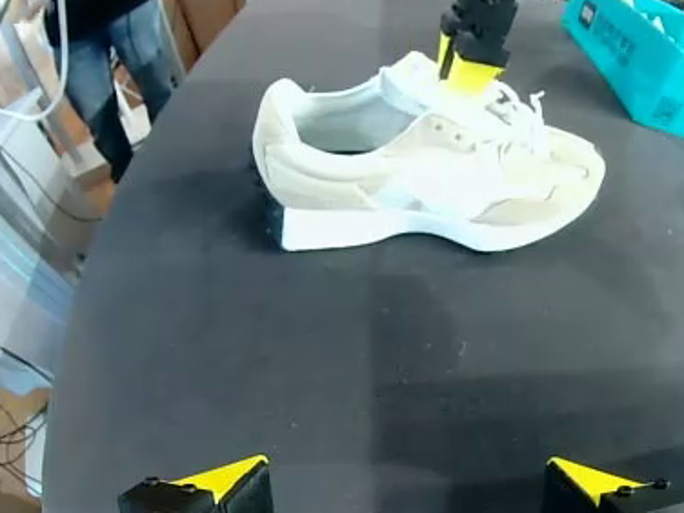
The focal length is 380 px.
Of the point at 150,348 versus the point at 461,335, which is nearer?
the point at 461,335

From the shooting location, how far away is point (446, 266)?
287 mm

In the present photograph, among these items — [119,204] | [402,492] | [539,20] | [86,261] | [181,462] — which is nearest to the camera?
[402,492]

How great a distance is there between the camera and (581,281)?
0.882ft

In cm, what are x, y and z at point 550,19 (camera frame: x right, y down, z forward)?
(39.1, -52.3, 60.0)

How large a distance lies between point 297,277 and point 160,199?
0.624 ft

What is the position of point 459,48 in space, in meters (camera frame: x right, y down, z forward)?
(0.061, -0.126, 0.194)

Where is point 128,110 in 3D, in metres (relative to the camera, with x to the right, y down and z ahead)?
(-1.131, -0.801, 1.676)

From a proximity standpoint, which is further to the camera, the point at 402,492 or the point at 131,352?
the point at 131,352

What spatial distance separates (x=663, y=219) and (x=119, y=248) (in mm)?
560

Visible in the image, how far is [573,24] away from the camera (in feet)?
1.743

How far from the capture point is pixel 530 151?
0.802ft

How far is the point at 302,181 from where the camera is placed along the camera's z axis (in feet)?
0.839

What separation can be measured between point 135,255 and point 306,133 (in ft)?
0.641

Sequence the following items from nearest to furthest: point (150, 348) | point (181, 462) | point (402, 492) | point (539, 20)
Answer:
1. point (402, 492)
2. point (181, 462)
3. point (150, 348)
4. point (539, 20)

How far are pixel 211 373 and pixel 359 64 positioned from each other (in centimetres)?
41.9

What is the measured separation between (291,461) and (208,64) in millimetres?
573

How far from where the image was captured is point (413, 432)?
0.222 m

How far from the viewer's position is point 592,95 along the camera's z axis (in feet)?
1.399

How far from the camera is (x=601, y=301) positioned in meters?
0.257

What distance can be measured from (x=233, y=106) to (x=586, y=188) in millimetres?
401

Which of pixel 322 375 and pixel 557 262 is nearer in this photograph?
pixel 322 375

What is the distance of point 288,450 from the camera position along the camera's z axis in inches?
8.83
